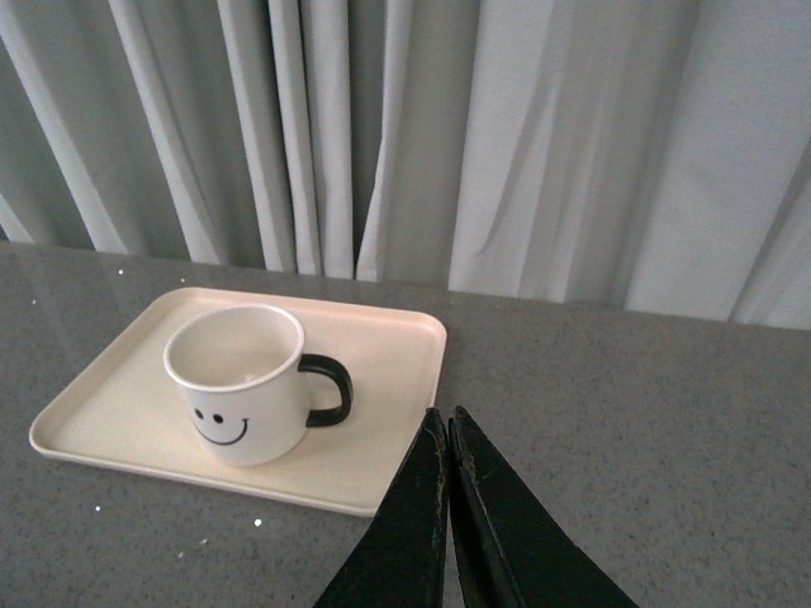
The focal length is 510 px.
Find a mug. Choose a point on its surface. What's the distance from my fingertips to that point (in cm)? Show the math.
Where the fingertips would meet: at (445, 423), depth ≈ 10.0 cm
Mug: at (237, 360), depth ≈ 39.8 cm
Forward = object depth - fingertip depth = 39.8 - 10.0 = 29.8 cm
Right of the fingertips ≈ -14.1 cm
Down from the fingertips ≈ 1.7 cm
Total distance = sqrt(forward^2 + right^2 + down^2) = sqrt(29.8^2 + (-14.1)^2 + 1.7^2) = 33.0 cm
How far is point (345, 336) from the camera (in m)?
0.498
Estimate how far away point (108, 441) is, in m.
0.388
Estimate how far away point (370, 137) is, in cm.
48.4
